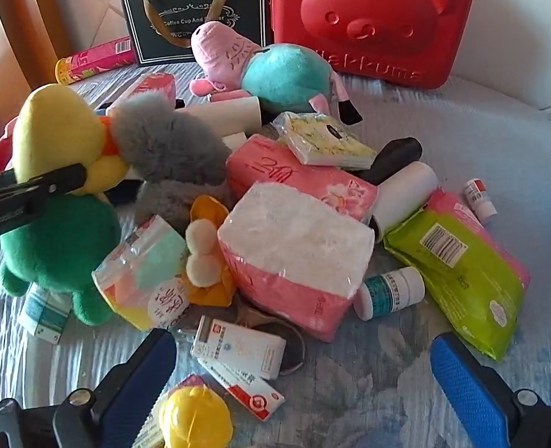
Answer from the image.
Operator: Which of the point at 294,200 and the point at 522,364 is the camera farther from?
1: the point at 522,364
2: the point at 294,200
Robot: 1
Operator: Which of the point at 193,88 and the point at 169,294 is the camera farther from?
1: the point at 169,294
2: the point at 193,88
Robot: 2
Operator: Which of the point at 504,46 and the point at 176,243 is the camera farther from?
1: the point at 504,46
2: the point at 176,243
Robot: 1
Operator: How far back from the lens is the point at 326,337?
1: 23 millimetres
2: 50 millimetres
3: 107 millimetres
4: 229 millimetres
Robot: 4
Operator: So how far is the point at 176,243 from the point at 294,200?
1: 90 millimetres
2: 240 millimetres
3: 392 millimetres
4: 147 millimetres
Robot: 1
